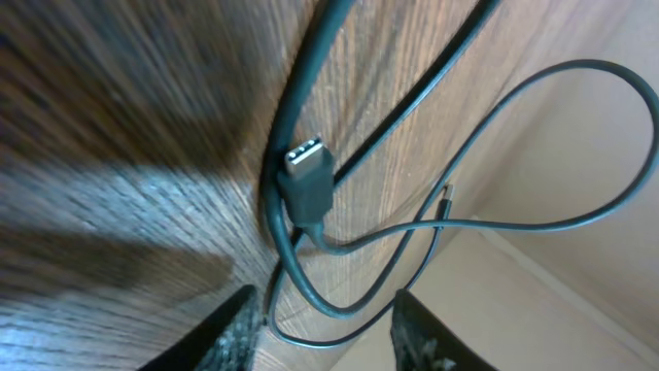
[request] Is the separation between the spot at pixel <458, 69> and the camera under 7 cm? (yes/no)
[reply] no
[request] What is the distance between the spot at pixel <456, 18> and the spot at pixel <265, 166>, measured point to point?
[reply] 7.2 cm
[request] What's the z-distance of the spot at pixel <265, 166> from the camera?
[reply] Maybe 7.4 cm.
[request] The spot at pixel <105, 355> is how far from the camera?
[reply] Roughly 7.9 cm.
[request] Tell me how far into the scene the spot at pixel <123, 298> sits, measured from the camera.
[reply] I'd estimate 6.9 cm.
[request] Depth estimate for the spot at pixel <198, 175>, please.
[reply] It's 6.2 cm away.
